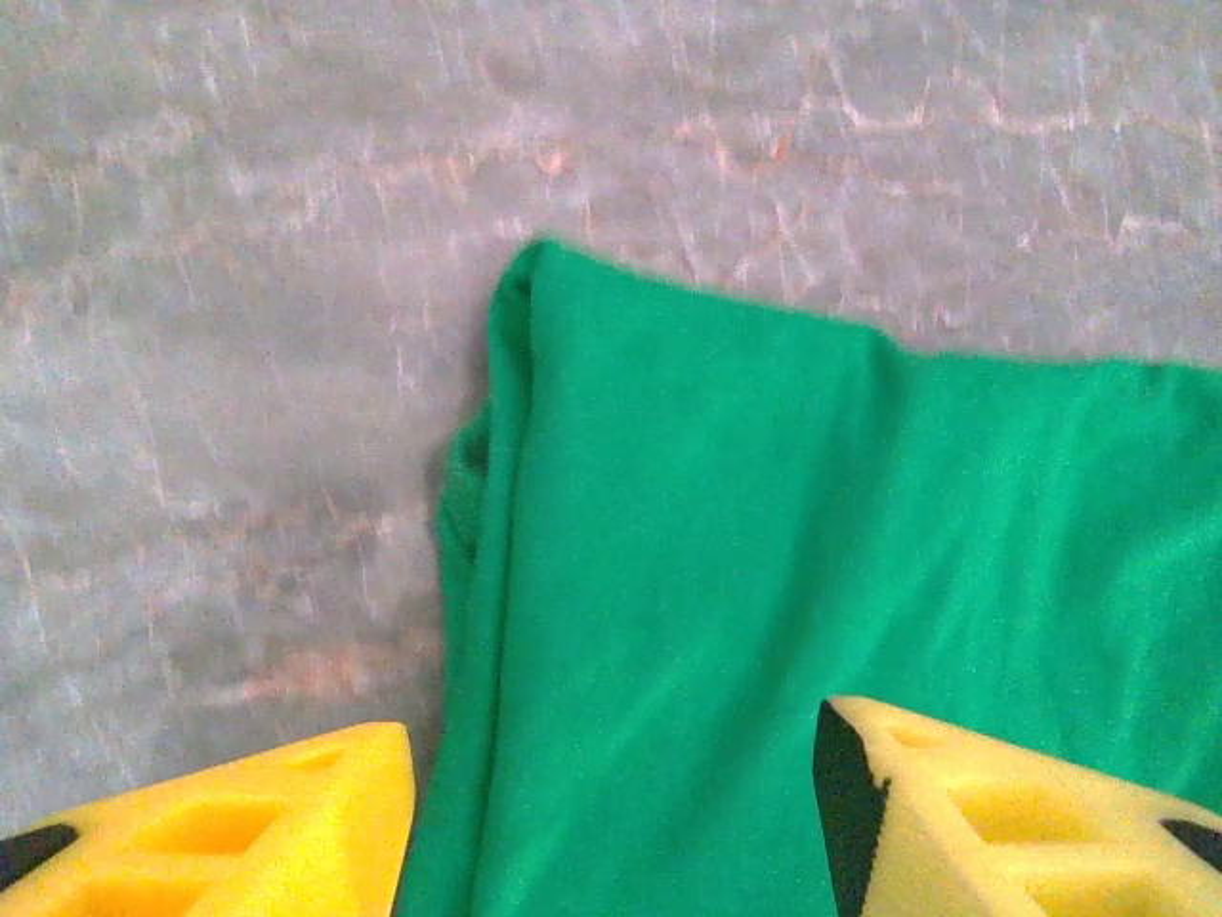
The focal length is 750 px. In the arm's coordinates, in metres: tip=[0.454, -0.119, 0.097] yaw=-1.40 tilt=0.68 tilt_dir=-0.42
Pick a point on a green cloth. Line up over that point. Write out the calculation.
Green cloth: pixel (728, 514)
Spot straight below the gripper: (479, 656)
Offset right in the picture: about 0.062 m
Offset up in the picture: about 0.030 m
Picture right, in the arm's axes = (cos(yaw), sin(yaw)) = (cos(-1.40), sin(-1.40)) = (0.170, -0.985)
Picture up, in the arm's axes = (-sin(yaw), cos(yaw)) = (0.985, 0.170)
Move = offset right * picture right + offset up * picture up = 0.062 * (0.170, -0.985) + 0.030 * (0.985, 0.170) = (0.040, -0.056) m
New position = tip + move = (0.454, -0.119) + (0.040, -0.056) = (0.494, -0.175) m
Length of the move = sqrt(0.040^2 + (-0.056)^2) = 0.069 m
Already lined up (within 0.02 m)? 0.069 >= 0.02, so no
